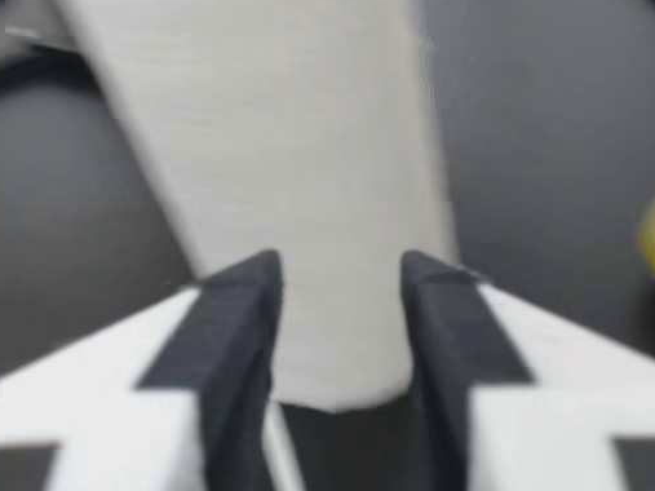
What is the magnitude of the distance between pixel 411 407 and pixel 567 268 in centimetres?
13.8

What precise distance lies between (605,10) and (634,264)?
28.0 cm

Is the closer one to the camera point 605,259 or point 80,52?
point 605,259

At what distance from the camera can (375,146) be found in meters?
0.378

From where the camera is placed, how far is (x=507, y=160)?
0.581 m

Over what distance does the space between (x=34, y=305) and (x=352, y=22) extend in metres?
0.334

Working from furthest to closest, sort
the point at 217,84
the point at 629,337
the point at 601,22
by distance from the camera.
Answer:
the point at 601,22
the point at 629,337
the point at 217,84

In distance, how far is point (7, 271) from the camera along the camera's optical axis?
587 millimetres

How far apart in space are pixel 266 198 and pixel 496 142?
274 millimetres

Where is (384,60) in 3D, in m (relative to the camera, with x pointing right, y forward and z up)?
(0.025, 0.359, 0.080)

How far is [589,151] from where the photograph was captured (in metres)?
0.577

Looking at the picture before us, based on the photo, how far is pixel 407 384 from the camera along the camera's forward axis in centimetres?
47.1

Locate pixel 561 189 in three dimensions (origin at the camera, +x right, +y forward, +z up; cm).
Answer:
(15.7, 55.5, 3.8)

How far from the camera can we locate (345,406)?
1.527 ft

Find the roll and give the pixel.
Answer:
[273, 123]

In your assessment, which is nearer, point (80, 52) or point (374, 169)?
point (374, 169)

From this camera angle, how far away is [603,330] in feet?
1.550

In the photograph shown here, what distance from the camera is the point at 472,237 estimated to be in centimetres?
53.6
